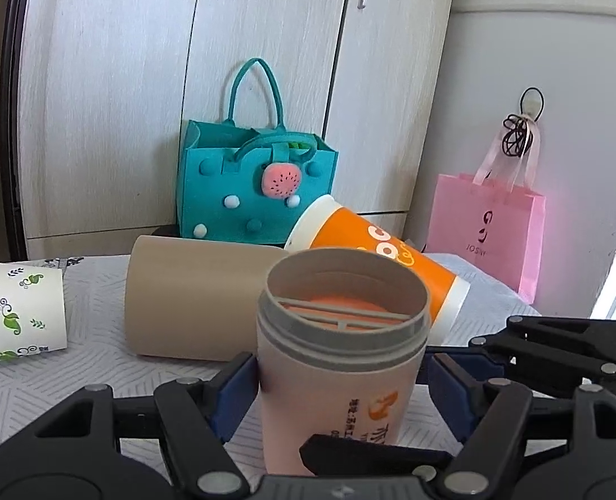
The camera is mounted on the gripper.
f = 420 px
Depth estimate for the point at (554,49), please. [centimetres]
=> Depth: 76 centimetres.
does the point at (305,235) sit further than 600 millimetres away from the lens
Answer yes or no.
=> no
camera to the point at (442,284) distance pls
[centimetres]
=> Approximately 29 centimetres.
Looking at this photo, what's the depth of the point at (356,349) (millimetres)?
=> Depth: 118 millimetres.
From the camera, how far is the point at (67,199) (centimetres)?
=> Around 77 centimetres.
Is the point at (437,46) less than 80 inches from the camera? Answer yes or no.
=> yes
